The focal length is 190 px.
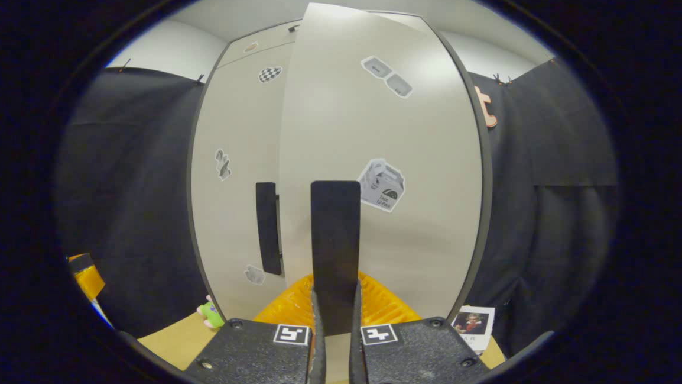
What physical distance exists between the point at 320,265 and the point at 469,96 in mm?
300

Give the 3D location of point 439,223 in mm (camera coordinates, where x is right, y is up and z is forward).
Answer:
(112, -40, 192)

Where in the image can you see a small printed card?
[473, 325]

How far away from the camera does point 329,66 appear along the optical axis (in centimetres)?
15.5

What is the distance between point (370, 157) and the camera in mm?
170

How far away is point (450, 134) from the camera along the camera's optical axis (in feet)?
0.62

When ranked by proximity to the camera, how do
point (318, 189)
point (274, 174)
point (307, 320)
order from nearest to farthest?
point (307, 320), point (318, 189), point (274, 174)

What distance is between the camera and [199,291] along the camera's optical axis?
0.74 m

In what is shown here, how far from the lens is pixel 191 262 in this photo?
0.75 metres

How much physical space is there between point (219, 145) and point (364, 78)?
0.26m

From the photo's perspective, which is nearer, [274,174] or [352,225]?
[352,225]

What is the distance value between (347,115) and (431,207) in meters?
0.14

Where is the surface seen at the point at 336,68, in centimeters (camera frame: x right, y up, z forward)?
(-0.3, 14.6, 15.7)

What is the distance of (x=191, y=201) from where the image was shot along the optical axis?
0.29 meters

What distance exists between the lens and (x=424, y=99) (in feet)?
0.61

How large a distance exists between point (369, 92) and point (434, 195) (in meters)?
0.14

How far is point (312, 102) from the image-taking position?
0.15m

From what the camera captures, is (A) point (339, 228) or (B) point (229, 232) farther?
(B) point (229, 232)
